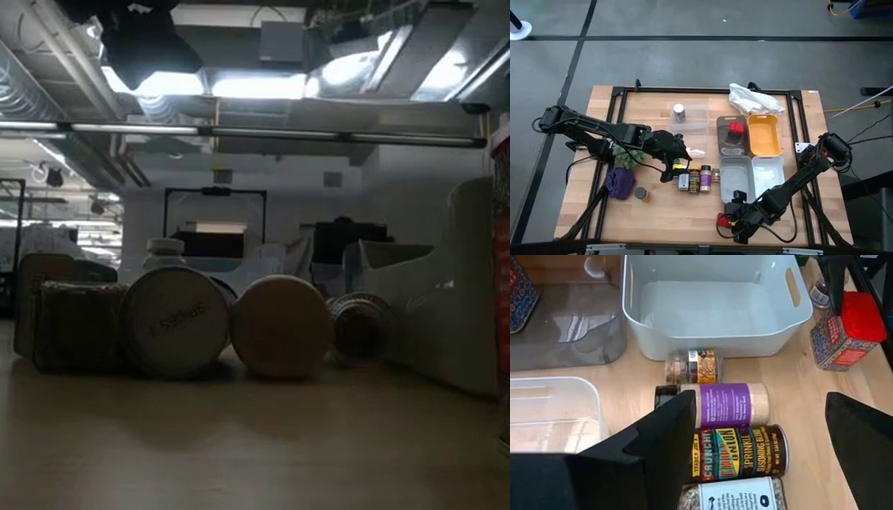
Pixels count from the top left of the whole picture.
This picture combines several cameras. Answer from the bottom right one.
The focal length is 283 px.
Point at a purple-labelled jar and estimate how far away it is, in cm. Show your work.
Position in the image: (725, 404)
Opposite edges: (711, 384), (712, 428)
Size in the image = sqrt((712 - 711)^2 + (428 - 384)^2) = 44 px
Physical size ≈ 4.1 cm
Distance from the camera = focal length * physical size / size in the image = 283 * 4.1 / 44 = 26.4 cm
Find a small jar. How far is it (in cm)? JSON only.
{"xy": [692, 365], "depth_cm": 28.7}
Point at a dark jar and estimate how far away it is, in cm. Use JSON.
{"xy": [739, 452], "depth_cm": 24.3}
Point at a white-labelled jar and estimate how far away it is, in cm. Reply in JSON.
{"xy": [730, 496], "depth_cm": 22.9}
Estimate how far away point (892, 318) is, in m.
0.446
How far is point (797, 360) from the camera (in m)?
0.358
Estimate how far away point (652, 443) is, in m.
0.066
